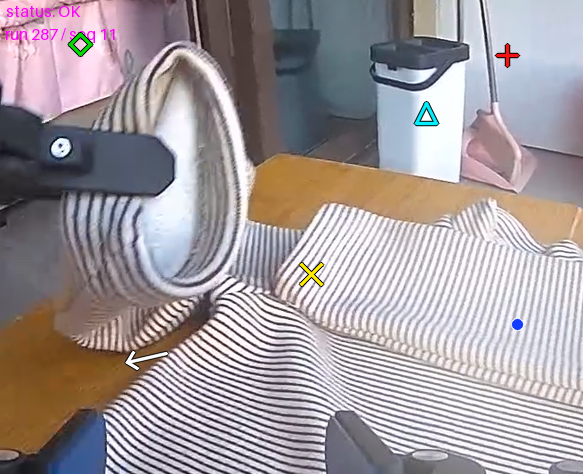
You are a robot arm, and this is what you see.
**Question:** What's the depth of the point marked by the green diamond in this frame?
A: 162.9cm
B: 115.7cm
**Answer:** A

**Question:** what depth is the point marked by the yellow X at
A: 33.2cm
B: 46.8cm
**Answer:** A

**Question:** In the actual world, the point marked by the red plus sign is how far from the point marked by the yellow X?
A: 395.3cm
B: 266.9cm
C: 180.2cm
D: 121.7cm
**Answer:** C

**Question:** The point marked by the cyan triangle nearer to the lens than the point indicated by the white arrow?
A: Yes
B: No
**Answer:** B

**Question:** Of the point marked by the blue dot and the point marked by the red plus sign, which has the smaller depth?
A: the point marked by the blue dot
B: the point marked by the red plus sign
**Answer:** A

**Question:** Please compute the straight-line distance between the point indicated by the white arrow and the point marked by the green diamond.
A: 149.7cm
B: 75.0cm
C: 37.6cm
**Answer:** A

